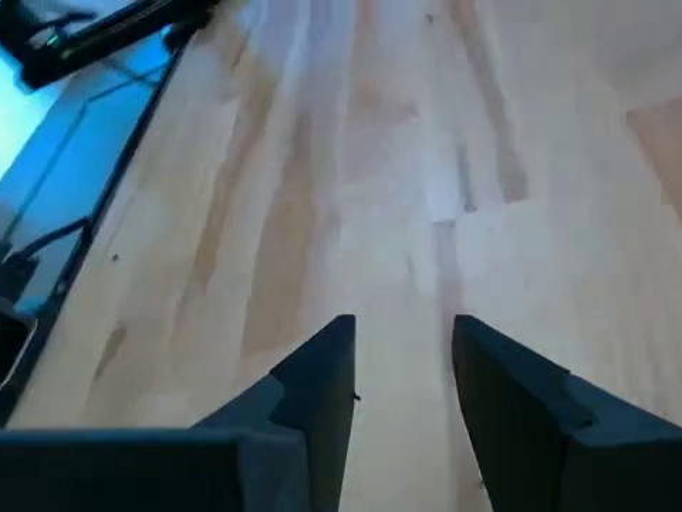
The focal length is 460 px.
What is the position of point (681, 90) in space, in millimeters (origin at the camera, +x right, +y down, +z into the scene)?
(137, -67, 177)

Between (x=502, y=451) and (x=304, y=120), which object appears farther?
(x=304, y=120)

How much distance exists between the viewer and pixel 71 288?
286 millimetres

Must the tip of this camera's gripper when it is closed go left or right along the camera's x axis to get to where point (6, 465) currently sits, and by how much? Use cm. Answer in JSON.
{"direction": "left", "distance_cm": 4.1}

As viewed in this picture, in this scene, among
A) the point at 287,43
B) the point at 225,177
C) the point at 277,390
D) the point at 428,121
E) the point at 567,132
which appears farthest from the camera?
the point at 287,43

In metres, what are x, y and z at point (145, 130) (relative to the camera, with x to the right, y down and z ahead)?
(-0.158, -0.102, 0.381)

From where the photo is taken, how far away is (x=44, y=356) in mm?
256

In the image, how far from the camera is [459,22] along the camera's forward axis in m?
0.279

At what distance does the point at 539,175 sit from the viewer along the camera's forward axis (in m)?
0.183

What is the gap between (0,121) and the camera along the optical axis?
2485 millimetres

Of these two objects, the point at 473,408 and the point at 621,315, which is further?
the point at 621,315

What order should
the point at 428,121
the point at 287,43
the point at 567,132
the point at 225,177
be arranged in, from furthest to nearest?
the point at 287,43
the point at 225,177
the point at 428,121
the point at 567,132

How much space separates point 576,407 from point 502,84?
203 millimetres

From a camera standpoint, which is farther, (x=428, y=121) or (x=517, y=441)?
(x=428, y=121)

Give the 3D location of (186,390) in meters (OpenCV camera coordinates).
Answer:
(-0.065, 0.057, 0.198)

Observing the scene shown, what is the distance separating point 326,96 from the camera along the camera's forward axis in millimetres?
294

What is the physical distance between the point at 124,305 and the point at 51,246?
0.308ft

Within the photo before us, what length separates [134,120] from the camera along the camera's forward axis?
1.338 feet

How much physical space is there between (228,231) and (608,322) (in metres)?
0.187

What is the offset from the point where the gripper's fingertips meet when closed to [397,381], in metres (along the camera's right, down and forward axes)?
(0.003, 0.025, 0.050)

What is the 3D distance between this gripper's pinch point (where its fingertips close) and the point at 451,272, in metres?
0.073

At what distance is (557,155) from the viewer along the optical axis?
0.186m

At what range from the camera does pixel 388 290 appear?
183mm

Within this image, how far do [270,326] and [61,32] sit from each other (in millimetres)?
577

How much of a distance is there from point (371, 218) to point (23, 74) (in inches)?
23.33

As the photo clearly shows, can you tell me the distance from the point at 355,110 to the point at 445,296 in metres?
0.144

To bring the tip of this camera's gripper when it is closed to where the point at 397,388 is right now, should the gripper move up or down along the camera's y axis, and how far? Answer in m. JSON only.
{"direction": "down", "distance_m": 0.027}
